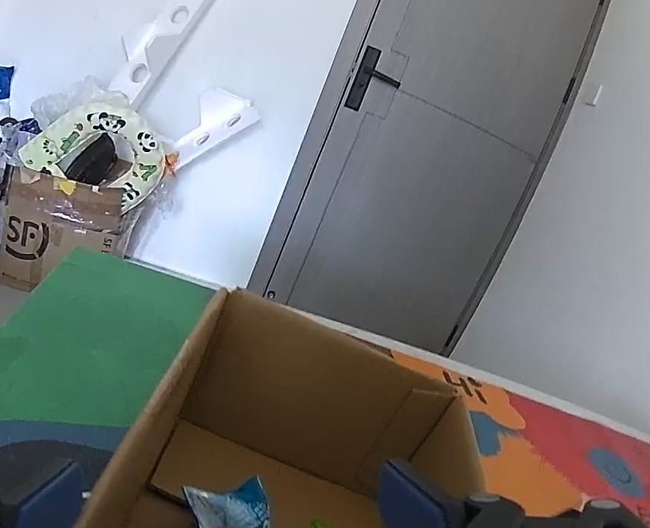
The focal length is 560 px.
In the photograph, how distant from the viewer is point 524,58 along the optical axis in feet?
6.15

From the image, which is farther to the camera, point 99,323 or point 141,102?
point 141,102

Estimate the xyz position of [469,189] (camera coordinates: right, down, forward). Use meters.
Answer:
(0.542, -0.286, 2.036)

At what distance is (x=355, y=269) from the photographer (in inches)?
82.86

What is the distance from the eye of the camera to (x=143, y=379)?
37.3 centimetres

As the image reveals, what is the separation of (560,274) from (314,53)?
1081mm

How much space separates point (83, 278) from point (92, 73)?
1544mm

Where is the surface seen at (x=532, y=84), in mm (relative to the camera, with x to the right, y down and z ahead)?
(788, -678, 1913)

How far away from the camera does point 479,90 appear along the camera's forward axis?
1.91m

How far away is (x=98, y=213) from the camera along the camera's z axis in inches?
62.42

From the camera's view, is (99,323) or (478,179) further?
(478,179)

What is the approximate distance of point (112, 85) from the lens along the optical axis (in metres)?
1.70

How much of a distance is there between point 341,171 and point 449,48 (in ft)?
1.98

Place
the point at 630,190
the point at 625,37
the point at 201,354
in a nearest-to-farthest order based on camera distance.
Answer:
the point at 201,354 < the point at 630,190 < the point at 625,37

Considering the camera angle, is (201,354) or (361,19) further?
(361,19)

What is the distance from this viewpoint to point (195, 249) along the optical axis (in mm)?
2006

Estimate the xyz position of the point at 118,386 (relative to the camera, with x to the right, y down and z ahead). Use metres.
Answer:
(-0.139, 0.082, 0.354)

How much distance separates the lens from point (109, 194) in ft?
5.15

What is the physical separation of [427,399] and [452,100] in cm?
177.0

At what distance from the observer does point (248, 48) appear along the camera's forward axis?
1.77m

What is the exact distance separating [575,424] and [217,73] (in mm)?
1577

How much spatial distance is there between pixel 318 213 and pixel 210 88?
58.3 centimetres

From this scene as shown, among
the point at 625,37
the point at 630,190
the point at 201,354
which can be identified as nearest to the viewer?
the point at 201,354
